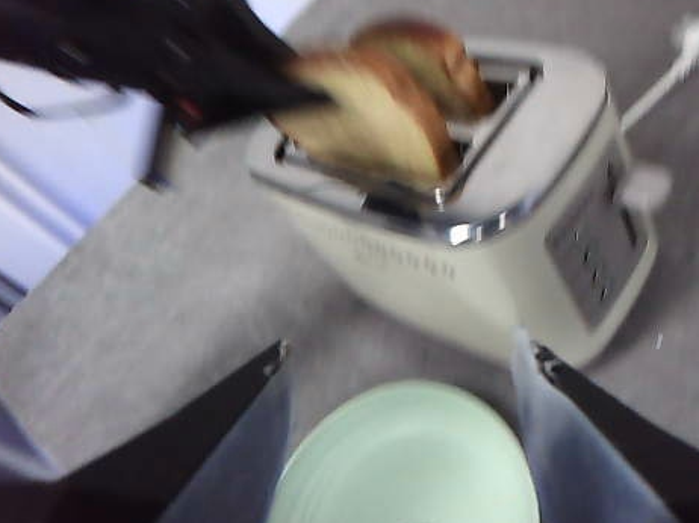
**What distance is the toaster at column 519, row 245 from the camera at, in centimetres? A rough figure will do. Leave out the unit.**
36

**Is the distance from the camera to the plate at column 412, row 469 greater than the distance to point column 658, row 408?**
Yes

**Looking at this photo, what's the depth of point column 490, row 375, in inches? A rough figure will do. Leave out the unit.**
20

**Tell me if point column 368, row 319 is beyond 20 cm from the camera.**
Yes

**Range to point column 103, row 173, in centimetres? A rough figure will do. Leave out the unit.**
145

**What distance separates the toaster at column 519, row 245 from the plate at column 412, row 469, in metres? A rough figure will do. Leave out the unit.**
0.21

